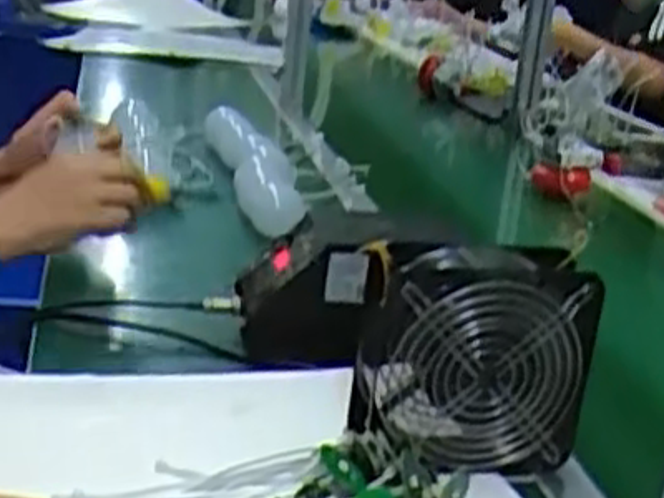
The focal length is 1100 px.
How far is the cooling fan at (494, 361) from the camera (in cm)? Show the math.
Endpoints: (354, 364), (591, 363)
True size ≈ 17.0 cm
Size in pixels = √((591 − 354)² + (364 − 363)²) = 237 px
Depth = focal length × true size / size in pixels = 1100 × 17.0 / 237 = 78.9 cm
